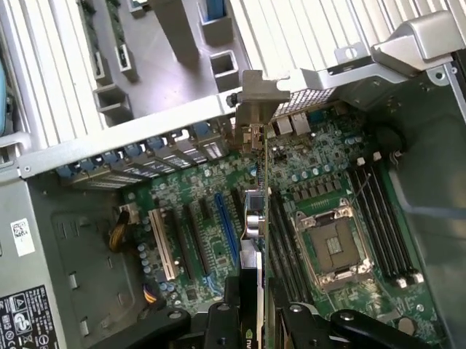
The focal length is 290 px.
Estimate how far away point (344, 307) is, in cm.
33.2
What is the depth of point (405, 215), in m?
0.340
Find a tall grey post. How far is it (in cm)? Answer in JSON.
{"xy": [170, 12], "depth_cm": 28.5}
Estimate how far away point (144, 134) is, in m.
0.210
